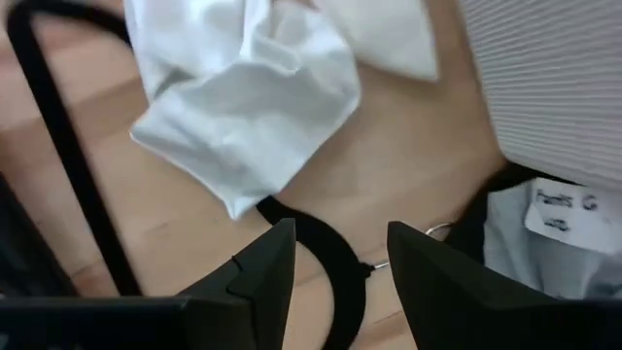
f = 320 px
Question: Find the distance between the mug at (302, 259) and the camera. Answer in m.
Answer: No mug in view, so I can't say.

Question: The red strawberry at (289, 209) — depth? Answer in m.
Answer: I don't see the red strawberry anywhere in the frame.

Question: Tell me how far into the scene the black strap at (330, 253) sits, measured from the camera. Answer in m.
Answer: ~0.224 m

